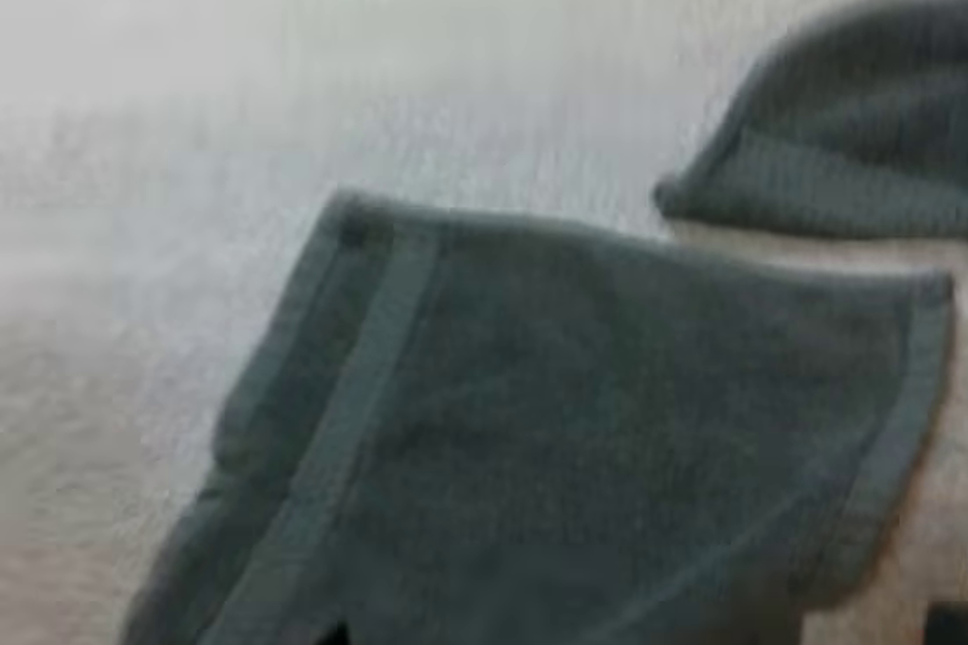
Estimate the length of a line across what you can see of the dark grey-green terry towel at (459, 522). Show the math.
Real size ≈ 23.3 cm
Edge pixels: (203, 488), (859, 576)
Apparent size = √((859 − 203)² + (576 − 488)²) = 662 px
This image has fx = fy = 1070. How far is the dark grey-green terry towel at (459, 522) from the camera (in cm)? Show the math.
Distance = focal length × real size / apparent size = 1070 × 23.3 / 662 = 37.7 cm
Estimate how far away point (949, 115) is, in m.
0.329
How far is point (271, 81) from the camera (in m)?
0.482
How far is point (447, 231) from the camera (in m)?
0.410
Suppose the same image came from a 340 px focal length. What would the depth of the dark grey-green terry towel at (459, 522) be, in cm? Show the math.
Distance = focal length × real size / apparent size = 340 × 23.3 / 662 = 12.0 cm
